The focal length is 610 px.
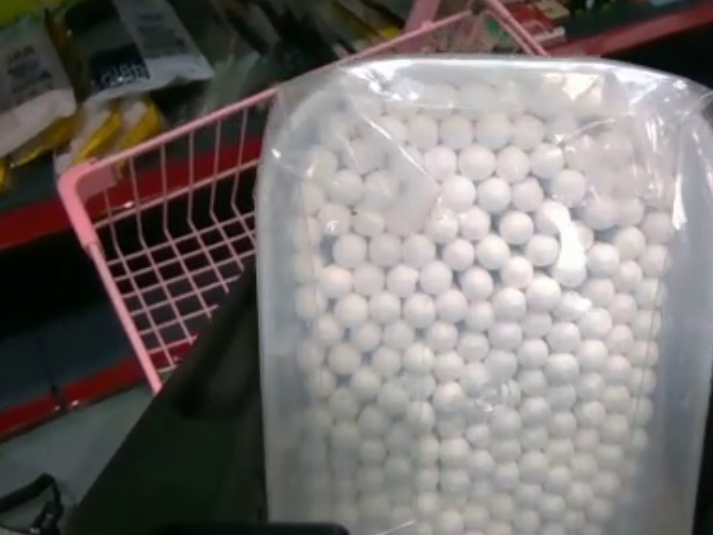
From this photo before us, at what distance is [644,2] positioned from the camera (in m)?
1.099

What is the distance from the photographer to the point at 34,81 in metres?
0.767

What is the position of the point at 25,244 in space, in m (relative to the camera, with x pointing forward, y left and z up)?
(0.795, 0.403, 0.029)

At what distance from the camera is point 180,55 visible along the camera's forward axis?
2.583 feet

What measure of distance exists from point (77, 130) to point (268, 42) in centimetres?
28.2

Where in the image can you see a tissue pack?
(487,242)

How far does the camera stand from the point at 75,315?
1.134m

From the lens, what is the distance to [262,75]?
0.853 meters

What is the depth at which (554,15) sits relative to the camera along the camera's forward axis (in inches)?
40.62

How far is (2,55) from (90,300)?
0.474 m

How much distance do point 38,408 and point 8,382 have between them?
0.067 m

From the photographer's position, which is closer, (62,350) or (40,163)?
(40,163)

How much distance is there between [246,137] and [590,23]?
2.174ft

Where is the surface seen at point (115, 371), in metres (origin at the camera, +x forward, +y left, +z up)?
(1.112, 0.414, -0.181)

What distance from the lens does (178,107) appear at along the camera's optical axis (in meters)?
0.817

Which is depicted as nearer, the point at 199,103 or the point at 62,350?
the point at 199,103

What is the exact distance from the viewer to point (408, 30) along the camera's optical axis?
2.181 ft
